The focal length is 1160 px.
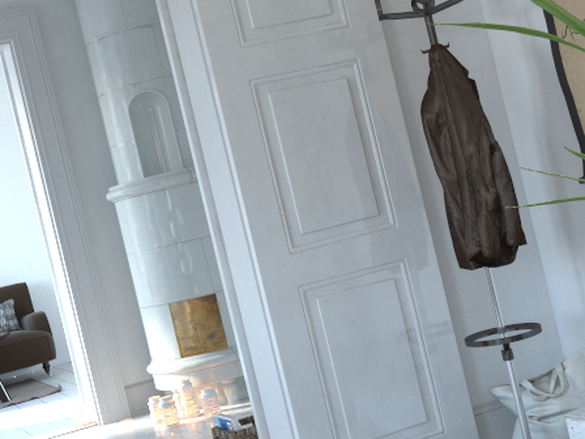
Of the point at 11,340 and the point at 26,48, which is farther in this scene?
the point at 11,340

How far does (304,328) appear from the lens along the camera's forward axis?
3.94 metres

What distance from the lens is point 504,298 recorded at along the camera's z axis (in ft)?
14.3

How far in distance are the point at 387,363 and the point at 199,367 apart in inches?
98.9

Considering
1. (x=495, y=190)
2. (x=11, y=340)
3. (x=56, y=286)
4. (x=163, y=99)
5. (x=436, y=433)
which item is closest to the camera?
(x=495, y=190)

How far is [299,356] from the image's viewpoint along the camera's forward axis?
12.9ft

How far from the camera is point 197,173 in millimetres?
4220

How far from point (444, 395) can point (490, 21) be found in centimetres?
139

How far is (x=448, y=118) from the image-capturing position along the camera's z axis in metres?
3.83

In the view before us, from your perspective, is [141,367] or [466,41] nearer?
[466,41]

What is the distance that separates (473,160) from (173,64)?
3.79ft

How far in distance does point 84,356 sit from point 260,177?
3191 millimetres

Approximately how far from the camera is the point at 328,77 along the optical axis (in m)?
4.05

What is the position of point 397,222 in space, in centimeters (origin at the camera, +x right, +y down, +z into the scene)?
(36, 1, 411)

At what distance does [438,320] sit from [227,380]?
252 cm

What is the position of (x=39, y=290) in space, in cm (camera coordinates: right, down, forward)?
(-235, 66, 1063)

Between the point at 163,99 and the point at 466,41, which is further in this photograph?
the point at 163,99

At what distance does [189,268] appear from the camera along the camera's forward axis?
642 centimetres

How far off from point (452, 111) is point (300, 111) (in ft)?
1.70

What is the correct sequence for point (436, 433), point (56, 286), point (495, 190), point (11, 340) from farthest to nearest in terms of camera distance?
point (11, 340) → point (56, 286) → point (436, 433) → point (495, 190)

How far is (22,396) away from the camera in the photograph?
29.0 ft

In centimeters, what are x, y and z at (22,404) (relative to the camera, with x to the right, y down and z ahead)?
(-200, 137, 844)

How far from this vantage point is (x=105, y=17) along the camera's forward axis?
646 centimetres
